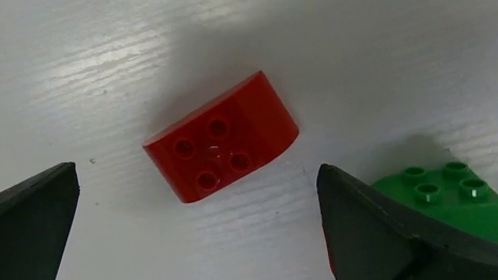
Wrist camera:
- estimated 3D distance, the green brick at 451,195 to the red plastic brick at 242,129: 8.2 cm.
- the red plastic brick at 242,129 overall length: 5.8 cm.
- distance camera to the green brick at 451,195: 15.6 cm.
